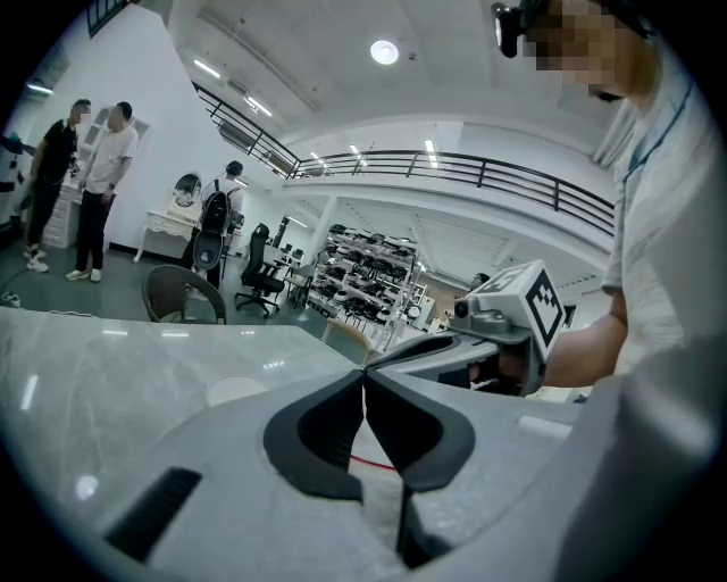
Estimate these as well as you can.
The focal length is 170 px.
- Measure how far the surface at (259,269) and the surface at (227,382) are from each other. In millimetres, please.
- 2257 millimetres
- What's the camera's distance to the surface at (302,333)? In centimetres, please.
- 60.0 centimetres
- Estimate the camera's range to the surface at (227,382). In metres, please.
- 0.170 metres
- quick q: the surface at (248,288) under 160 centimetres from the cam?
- Nope
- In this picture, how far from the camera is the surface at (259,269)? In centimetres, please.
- 205.1 centimetres
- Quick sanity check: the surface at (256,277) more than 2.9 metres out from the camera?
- Nope
